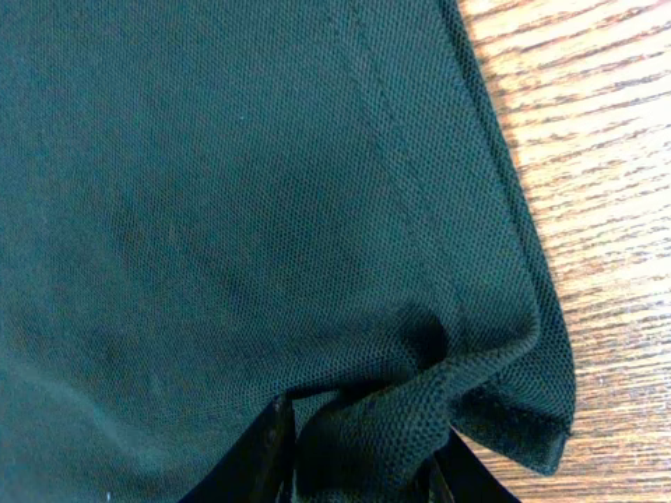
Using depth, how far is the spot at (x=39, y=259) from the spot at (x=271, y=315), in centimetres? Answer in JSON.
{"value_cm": 7.5}
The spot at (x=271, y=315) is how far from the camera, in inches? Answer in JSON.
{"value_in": 4.3}
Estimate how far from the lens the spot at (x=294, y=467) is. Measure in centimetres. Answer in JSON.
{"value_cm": 9.0}
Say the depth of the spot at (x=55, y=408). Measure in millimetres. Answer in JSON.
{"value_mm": 143}
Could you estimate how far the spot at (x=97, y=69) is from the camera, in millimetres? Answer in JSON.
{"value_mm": 112}
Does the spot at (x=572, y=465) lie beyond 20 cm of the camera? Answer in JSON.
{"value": false}
